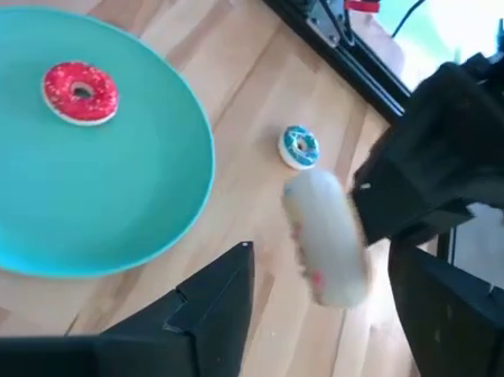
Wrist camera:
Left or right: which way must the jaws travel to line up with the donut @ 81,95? The donut @ 81,95 lies to the gripper's left.
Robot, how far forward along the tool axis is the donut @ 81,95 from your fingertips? The along-axis distance from the fingertips to the donut @ 81,95 works out to 18.0 cm.
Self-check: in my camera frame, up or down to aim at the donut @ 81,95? For pointing at the donut @ 81,95, the required shift in the wrist image is up.
